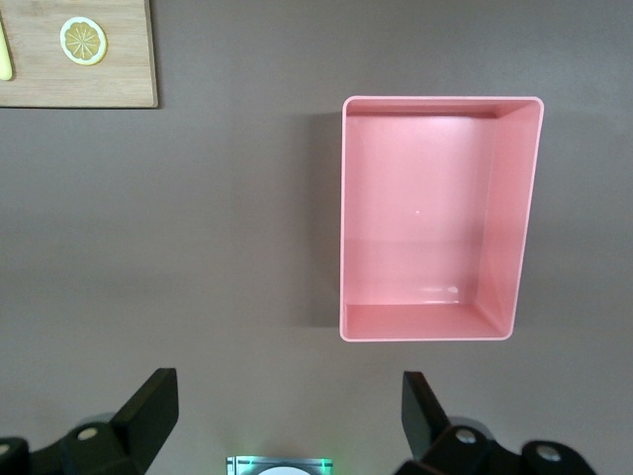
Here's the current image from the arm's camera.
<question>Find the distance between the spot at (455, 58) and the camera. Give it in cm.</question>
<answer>52.7 centimetres.</answer>
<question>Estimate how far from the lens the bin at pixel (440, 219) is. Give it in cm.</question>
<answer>58.3 centimetres.</answer>
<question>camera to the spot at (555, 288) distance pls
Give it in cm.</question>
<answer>61.5 centimetres.</answer>
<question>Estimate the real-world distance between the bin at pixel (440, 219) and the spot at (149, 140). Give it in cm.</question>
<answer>44.6 centimetres.</answer>
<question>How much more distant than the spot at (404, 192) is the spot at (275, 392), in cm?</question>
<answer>8.9 centimetres.</answer>
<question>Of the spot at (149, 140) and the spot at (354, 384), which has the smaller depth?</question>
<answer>The spot at (149, 140).</answer>
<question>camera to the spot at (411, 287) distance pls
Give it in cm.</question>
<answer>61.2 centimetres.</answer>
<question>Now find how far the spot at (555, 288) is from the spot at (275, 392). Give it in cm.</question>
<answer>49.7 centimetres.</answer>
